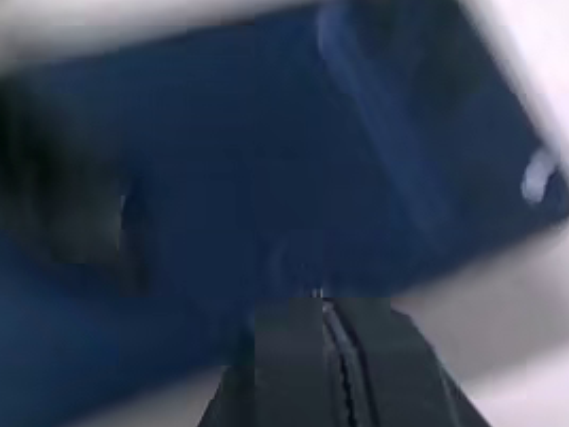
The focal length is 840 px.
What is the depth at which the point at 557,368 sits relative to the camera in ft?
0.671

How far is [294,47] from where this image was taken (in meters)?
0.182

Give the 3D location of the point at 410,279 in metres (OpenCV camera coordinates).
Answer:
(0.024, 0.013, 0.161)

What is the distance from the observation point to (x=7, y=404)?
13.1cm

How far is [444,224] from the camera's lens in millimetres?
169

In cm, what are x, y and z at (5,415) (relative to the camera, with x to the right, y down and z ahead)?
(-4.5, 3.2, 13.0)

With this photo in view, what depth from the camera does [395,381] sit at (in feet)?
0.242

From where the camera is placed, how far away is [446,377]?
7.7 cm

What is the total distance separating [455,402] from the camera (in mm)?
74

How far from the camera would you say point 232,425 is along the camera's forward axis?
0.070m

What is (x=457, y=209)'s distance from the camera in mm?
171

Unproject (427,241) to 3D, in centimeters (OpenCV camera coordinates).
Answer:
(2.8, 0.6, 16.6)
